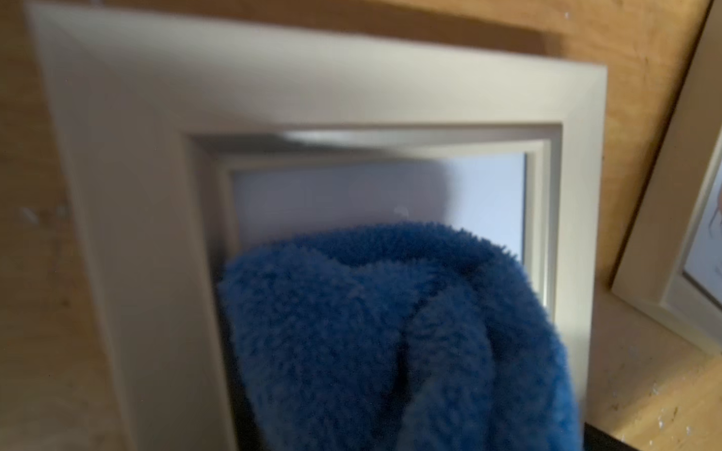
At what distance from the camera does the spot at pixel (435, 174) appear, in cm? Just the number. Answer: 10.0
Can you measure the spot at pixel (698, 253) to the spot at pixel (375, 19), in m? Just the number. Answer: 0.205
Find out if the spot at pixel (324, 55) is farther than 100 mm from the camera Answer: no
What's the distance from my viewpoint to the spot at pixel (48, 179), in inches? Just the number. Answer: 2.8
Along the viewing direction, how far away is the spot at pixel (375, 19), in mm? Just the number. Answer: 96
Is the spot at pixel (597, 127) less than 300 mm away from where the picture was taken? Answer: yes
